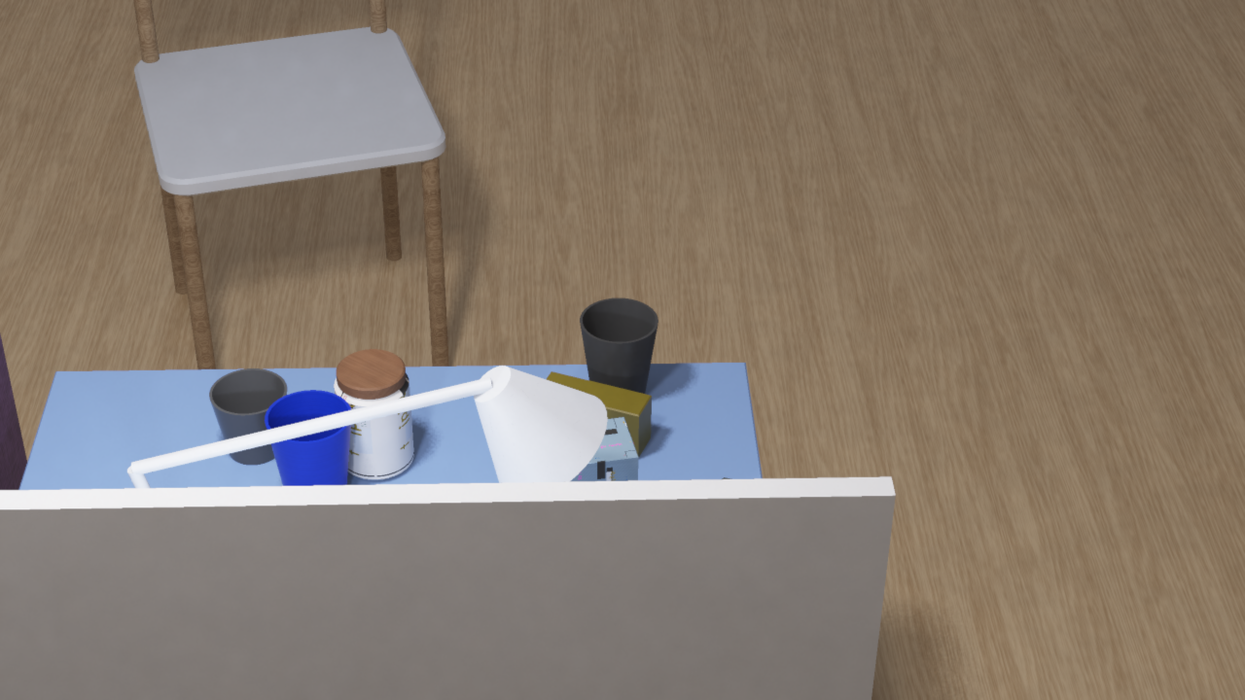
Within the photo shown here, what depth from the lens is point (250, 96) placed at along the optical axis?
3232 mm

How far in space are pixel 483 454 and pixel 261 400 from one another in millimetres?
250

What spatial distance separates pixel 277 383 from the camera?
2.186m

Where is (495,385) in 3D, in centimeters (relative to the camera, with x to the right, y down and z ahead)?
(-10.9, 3.1, 174.8)

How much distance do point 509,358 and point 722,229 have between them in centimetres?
55.6

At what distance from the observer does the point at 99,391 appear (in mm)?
2286

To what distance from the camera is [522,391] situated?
1744mm

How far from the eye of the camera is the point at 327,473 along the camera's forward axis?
2.081 meters

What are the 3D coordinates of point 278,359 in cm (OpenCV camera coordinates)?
(-58.2, 1.6, 343.9)

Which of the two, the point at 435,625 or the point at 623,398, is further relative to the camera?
the point at 623,398

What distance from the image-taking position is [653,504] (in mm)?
1395

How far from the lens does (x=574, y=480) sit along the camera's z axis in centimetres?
195.4

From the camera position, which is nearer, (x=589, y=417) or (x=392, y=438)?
(x=589, y=417)

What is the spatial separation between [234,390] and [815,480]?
3.152ft

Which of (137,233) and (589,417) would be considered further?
(137,233)

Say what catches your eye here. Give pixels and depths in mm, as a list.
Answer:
- cup (246, 408): 2211 mm

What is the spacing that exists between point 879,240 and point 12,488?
188.0cm

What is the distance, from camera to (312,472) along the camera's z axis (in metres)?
2.072
